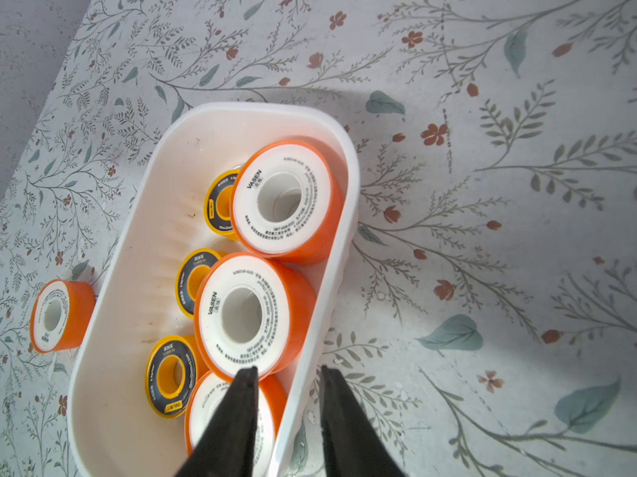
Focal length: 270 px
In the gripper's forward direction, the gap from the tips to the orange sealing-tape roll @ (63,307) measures 15.7 centimetres.
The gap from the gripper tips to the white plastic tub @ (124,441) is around 17.8 centimetres.
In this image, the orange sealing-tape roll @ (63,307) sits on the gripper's left.
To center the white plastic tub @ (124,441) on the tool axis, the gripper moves 11.8 centimetres to the left and 12.4 centimetres down.
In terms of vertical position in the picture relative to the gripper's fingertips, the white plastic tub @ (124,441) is further down.
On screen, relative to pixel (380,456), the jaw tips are higher.
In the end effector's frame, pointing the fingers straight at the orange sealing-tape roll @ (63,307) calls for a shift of 24.0 centimetres to the left and 10.5 centimetres down.
